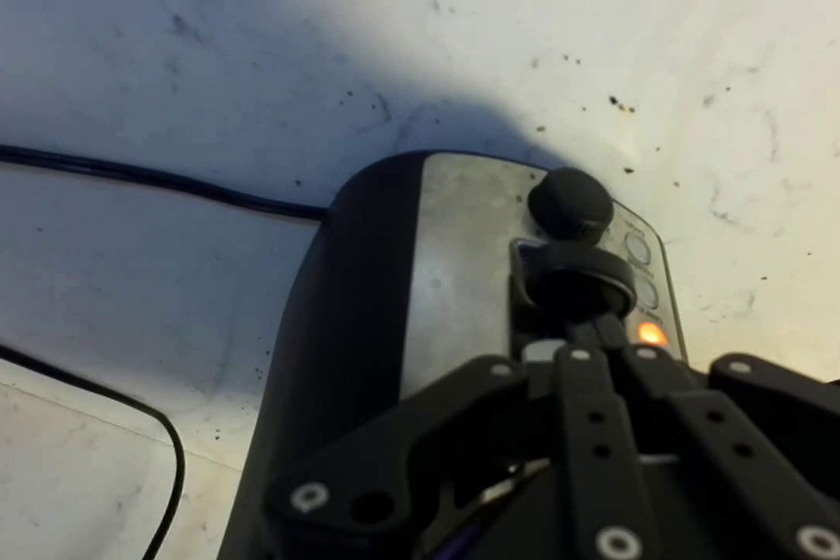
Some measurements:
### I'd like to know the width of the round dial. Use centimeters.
2.7 cm

